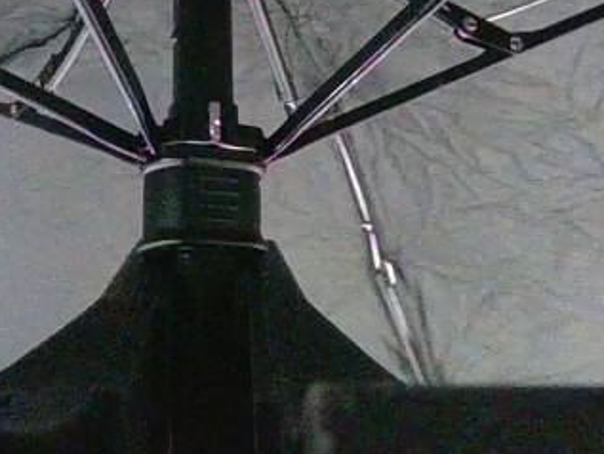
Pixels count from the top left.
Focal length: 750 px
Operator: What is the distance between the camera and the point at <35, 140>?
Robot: Roughly 44.8 centimeters from the viewpoint.
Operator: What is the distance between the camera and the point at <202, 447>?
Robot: Roughly 12.4 centimeters from the viewpoint.
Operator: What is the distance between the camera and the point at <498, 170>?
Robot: Roughly 48.9 centimeters from the viewpoint.
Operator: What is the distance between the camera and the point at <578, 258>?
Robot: Roughly 51.7 centimeters from the viewpoint.
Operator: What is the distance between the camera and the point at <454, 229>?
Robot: Roughly 50.0 centimeters from the viewpoint.
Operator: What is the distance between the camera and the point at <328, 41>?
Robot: Roughly 41.6 centimeters from the viewpoint.
